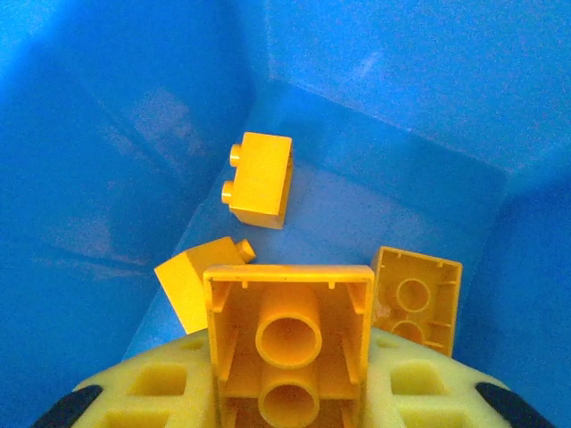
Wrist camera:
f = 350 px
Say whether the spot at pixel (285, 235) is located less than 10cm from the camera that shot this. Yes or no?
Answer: No.
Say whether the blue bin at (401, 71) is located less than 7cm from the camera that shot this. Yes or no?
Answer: No.
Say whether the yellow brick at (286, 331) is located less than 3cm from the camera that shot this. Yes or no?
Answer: No.
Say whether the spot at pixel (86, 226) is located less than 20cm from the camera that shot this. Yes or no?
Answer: Yes.
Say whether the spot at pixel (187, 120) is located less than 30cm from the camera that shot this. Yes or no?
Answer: Yes.
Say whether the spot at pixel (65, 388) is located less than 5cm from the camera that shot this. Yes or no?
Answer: No.
